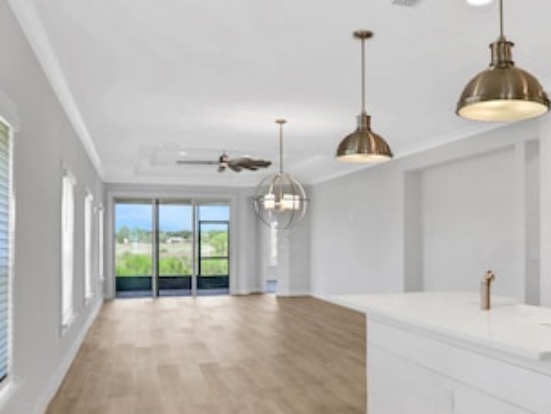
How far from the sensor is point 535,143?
18.5 ft

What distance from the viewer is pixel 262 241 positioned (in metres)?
14.1

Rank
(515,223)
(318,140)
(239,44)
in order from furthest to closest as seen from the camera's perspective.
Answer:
1. (318,140)
2. (515,223)
3. (239,44)

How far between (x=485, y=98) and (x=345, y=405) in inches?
113

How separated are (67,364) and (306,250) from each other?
7.64 meters

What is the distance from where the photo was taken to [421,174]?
865cm

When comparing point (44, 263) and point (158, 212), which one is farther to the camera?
point (158, 212)

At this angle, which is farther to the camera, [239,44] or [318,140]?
[318,140]

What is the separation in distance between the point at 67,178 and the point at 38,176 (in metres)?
2.05

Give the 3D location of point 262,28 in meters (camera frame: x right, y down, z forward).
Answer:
(-0.06, -1.15, 3.98)

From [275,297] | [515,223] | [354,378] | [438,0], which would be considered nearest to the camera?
[438,0]

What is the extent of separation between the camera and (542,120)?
498 cm

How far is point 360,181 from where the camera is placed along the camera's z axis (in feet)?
34.3

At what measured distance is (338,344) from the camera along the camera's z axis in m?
6.98

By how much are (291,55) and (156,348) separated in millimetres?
4141

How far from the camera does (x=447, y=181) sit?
7.96 metres

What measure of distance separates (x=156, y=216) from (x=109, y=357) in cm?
710

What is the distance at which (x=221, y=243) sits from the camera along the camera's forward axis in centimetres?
1408

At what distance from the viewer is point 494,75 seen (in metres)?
2.38

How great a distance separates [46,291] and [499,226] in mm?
4716

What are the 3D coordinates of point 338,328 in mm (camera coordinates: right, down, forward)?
(895, 1692, 8211)

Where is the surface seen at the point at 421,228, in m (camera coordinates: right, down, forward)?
(2.19, 0.32, 8.65)

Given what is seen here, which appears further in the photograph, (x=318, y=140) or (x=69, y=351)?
(x=318, y=140)
